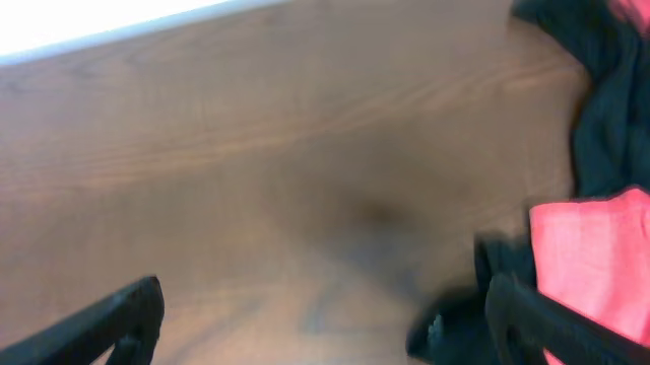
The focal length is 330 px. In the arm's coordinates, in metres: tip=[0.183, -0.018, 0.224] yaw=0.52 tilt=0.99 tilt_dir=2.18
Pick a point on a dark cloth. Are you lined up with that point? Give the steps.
Dark cloth: pixel (450, 341)
Going straight down, the gripper lands at: (357, 358)
Gap right in the image: about 0.082 m
Gap up in the image: about 0.013 m
Image right, in the arm's axes = (cos(yaw), sin(yaw)) = (cos(0.52), sin(0.52)) = (0.868, 0.497)
Image up, in the arm's axes = (-sin(yaw), cos(yaw)) = (-0.497, 0.868)
Move = gap right * image right + gap up * image up = 0.082 * (0.868, 0.497) + 0.013 * (-0.497, 0.868) = (0.065, 0.052) m
New position = tip + move = (0.183, -0.018) + (0.065, 0.052) = (0.248, 0.034) m
Length of the move = sqrt(0.065^2 + 0.052^2) = 0.083 m
Lined up (within 0.02 m)? 0.083 >= 0.02, so no
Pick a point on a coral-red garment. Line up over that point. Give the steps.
Coral-red garment: pixel (590, 233)
Going straight down, the gripper lands at: (357, 358)
Gap right in the image: about 0.220 m
Gap up in the image: about 0.099 m
Image right, in the arm's axes = (cos(yaw), sin(yaw)) = (cos(0.52), sin(0.52)) = (0.868, 0.497)
Image up, in the arm's axes = (-sin(yaw), cos(yaw)) = (-0.497, 0.868)
Move = gap right * image right + gap up * image up = 0.220 * (0.868, 0.497) + 0.099 * (-0.497, 0.868) = (0.142, 0.195) m
New position = tip + move = (0.183, -0.018) + (0.142, 0.195) = (0.325, 0.177) m
Length of the move = sqrt(0.142^2 + 0.195^2) = 0.241 m
Lined up to begin with (within 0.02 m)? 0.241 >= 0.02, so no
